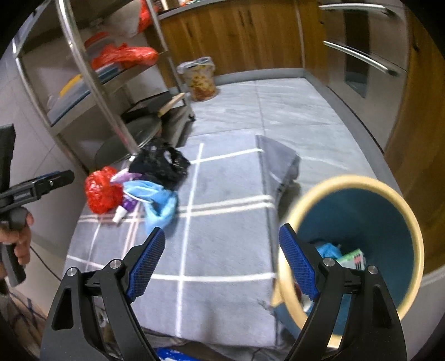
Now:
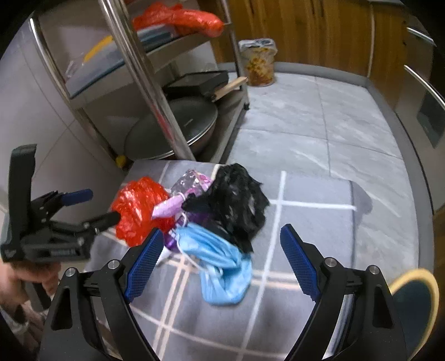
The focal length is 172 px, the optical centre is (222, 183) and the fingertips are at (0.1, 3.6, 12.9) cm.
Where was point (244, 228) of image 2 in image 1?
[167, 176]
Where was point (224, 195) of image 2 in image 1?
[148, 152]
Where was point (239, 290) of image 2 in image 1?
[166, 213]
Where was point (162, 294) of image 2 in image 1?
[121, 245]
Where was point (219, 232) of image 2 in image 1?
[150, 179]
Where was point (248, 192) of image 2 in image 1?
[164, 149]
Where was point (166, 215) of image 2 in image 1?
[120, 182]
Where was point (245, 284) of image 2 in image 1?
[170, 208]
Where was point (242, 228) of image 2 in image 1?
[166, 176]
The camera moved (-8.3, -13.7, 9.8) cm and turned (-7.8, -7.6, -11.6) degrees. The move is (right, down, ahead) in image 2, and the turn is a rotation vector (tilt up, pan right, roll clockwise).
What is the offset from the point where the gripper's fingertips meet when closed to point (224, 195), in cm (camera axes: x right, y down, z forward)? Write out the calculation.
In image 1: (148, 152)
Lens distortion: too large to triangulate
Depth by eye ≈ 19.7 cm
Right of the camera = (x − centre x) × depth ÷ focal length = (224 − 222) × 19.7 ÷ 172 = 0.2 cm
Down from the camera = (y − centre y) × depth ÷ focal length = (195 − 183) × 19.7 ÷ 172 = 1.4 cm
From the fingertips = (right, down, depth) − fingertips = (0.2, 1.4, 19.7) − (0.1, 3.6, 12.9) = (0.1, -2.2, 6.8) cm
Between the fingers? no
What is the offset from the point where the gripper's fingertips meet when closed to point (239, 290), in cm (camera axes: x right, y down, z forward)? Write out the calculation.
In image 1: (166, 213)
Lens distortion: too large to triangulate
Depth by eye ≈ 18.3 cm
Right of the camera ≈ 2.1 cm
Down from the camera ≈ 13.4 cm
From the fingertips = (right, down, depth) − fingertips = (2.1, 13.4, 18.3) − (0.1, 3.6, 12.9) = (2.0, 9.8, 5.4) cm
Between the fingers? no
